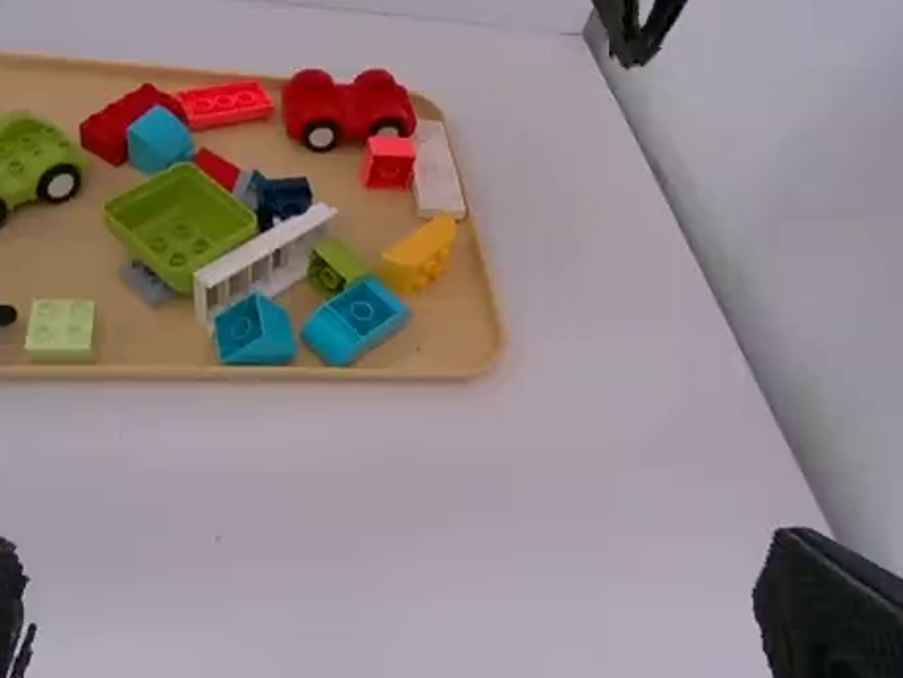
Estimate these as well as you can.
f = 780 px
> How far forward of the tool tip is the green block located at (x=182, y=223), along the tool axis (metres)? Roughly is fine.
0.35 metres.
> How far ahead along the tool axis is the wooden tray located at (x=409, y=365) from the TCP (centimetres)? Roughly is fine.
32 centimetres.
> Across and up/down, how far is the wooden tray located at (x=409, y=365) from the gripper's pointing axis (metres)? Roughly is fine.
Right: 0.01 metres; down: 0.16 metres.
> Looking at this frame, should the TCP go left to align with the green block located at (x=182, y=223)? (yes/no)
Yes.
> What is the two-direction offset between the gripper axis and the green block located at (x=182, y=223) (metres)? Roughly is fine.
Left: 0.12 metres; down: 0.09 metres.
